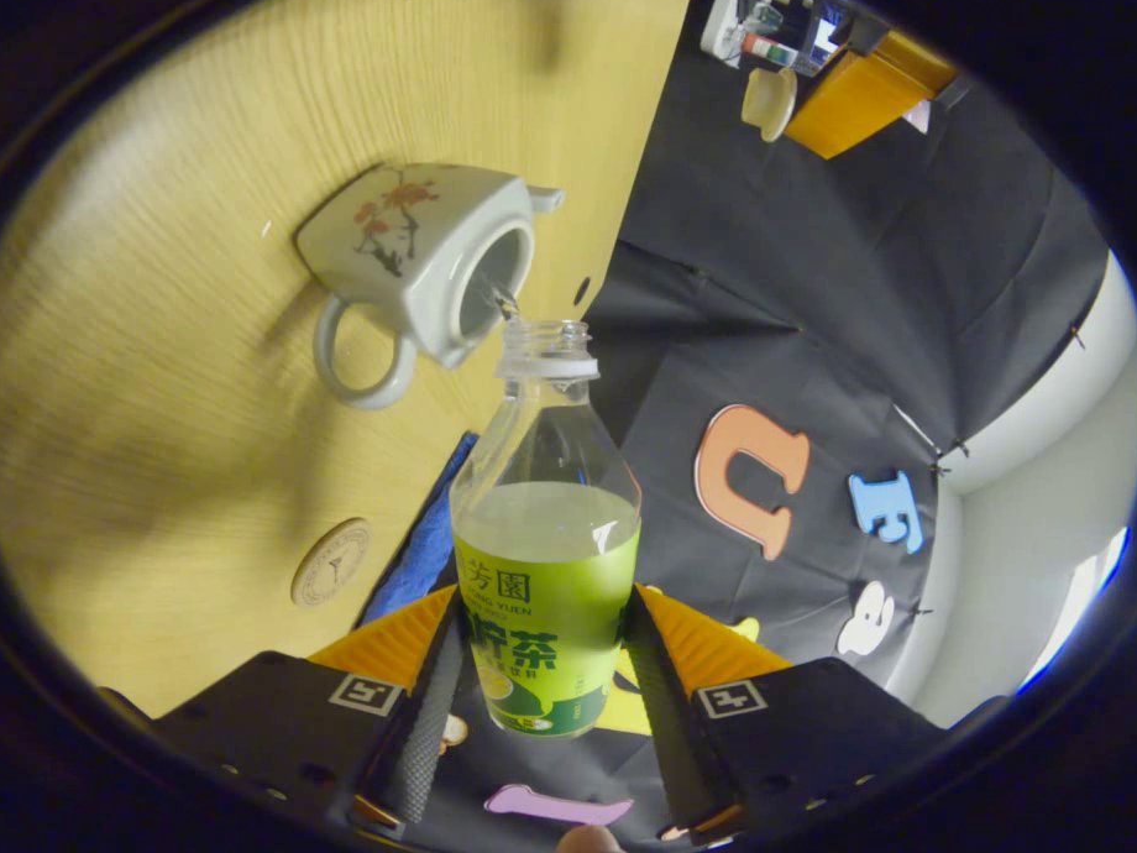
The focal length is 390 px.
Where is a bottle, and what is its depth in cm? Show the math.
Pixel: (543, 496)
Endpoints: (452, 526), (639, 526)
Apparent size = 639 − 452 = 187 px
Real size ≈ 5.3 cm
Distance from the camera = focal length × real size / apparent size = 390 × 5.3 / 187 = 11.1 cm
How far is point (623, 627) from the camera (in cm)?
11.7
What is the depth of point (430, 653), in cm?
8.4
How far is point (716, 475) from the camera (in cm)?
76.2
